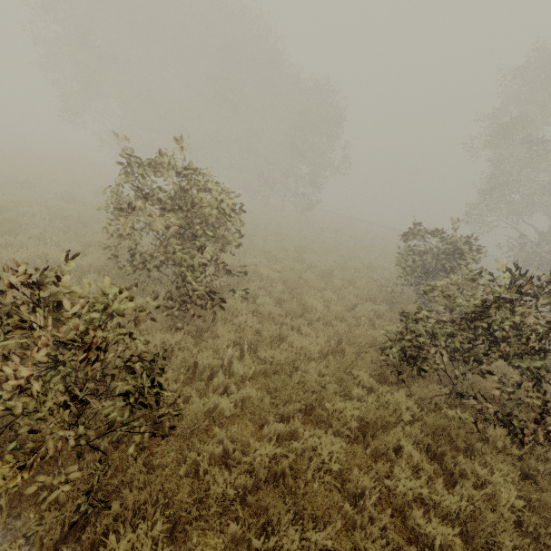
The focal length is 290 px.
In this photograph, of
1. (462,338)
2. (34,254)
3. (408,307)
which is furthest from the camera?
(408,307)

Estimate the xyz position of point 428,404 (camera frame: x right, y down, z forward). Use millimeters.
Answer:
(3124, 2643, 5910)

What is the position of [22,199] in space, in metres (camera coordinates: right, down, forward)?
(-10.80, -3.24, 12.43)

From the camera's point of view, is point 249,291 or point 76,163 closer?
point 249,291

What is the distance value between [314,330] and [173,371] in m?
3.94

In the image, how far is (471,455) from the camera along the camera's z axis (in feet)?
17.0

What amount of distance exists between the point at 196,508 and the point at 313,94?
2886 cm

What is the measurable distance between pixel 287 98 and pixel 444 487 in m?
29.2

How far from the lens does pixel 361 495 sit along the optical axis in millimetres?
3937

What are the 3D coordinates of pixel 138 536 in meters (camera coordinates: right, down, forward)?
(-1.19, 2.27, 2.49)

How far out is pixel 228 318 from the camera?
7113 mm

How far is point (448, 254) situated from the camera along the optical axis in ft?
33.8

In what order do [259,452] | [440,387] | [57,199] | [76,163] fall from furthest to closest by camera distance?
[76,163] → [57,199] → [440,387] → [259,452]

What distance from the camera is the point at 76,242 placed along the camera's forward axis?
897 centimetres

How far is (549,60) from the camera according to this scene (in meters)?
19.5

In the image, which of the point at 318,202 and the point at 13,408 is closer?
the point at 13,408

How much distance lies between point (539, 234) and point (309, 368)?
75.6ft

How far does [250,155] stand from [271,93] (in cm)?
584

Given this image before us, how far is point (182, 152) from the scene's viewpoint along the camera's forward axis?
20.1ft

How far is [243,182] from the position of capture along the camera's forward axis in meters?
29.1

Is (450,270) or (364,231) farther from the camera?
(364,231)

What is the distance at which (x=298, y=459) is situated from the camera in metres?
4.27

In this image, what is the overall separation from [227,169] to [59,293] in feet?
91.5
